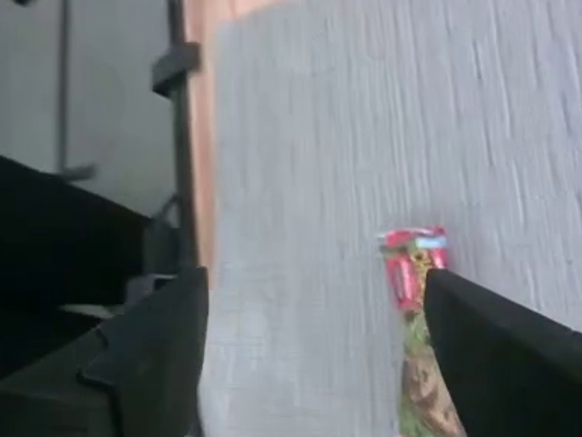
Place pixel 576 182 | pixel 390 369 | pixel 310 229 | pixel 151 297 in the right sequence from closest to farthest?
pixel 151 297 < pixel 576 182 < pixel 390 369 < pixel 310 229

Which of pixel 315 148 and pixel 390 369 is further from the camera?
pixel 315 148

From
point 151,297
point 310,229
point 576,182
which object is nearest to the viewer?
point 151,297

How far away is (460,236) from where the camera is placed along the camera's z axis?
287 mm

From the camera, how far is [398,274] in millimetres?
282

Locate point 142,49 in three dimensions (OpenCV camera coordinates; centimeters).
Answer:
(-55.9, -63.7, 179.6)

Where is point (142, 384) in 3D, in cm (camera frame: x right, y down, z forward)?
(-2.0, 2.3, 6.7)

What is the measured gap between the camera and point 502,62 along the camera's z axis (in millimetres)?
287

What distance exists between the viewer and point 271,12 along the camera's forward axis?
0.39 meters

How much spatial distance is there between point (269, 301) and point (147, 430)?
28.4 cm

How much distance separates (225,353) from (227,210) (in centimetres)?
10.8

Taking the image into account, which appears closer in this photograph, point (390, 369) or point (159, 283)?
point (390, 369)

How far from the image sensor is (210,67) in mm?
418

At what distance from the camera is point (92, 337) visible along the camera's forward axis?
7.0 centimetres

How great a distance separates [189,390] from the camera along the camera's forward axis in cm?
9.1

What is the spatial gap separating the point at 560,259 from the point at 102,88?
1.95 metres

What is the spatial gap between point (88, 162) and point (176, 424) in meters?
1.98

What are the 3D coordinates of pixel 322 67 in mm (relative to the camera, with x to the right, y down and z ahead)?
(22, -110, 354)

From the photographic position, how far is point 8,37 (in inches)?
94.69

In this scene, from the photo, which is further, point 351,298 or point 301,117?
point 301,117

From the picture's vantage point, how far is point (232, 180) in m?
0.39

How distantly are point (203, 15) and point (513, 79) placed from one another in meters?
0.27

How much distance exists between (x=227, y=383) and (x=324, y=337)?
0.287 ft
